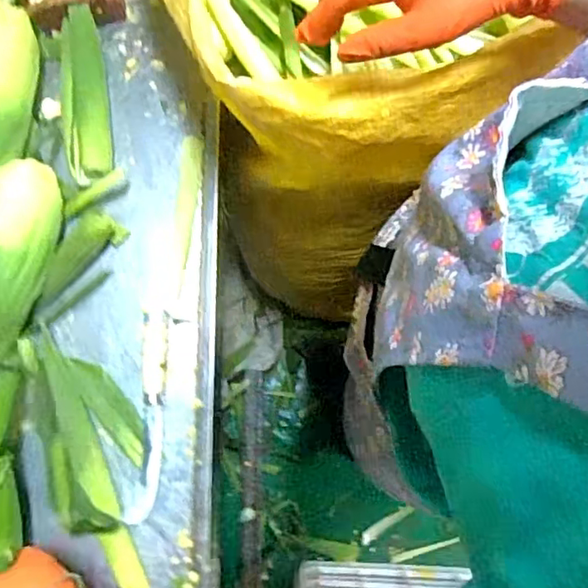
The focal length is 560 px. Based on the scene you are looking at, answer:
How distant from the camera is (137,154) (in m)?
0.631

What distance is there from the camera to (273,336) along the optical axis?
1.275m

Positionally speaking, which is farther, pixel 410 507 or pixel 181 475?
pixel 410 507

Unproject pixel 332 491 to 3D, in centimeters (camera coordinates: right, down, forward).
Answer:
(9.0, 45.9, 132.2)

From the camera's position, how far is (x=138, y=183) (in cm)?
62.3

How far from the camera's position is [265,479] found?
4.214 ft

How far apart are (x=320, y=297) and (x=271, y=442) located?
0.352 m

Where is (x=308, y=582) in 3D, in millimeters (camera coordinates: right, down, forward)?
(29, 587, 1161)

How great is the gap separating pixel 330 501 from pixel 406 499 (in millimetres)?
174

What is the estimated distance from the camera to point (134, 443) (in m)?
0.560

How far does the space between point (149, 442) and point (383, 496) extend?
35.37 inches

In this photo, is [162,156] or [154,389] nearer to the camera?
[154,389]

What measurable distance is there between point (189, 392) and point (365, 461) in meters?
0.867

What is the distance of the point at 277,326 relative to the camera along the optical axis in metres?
1.286

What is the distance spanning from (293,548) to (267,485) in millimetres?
146

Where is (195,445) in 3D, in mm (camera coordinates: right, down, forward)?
(-97, 149, 561)

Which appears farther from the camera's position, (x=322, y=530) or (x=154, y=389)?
(x=322, y=530)

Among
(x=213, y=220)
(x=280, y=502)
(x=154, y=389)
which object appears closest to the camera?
(x=154, y=389)

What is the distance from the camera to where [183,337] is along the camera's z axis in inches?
22.77

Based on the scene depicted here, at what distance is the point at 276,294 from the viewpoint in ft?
4.215

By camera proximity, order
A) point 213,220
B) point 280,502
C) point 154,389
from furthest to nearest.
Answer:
point 280,502 → point 213,220 → point 154,389

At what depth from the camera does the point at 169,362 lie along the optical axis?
22.34 inches

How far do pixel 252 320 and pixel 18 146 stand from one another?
0.696 m
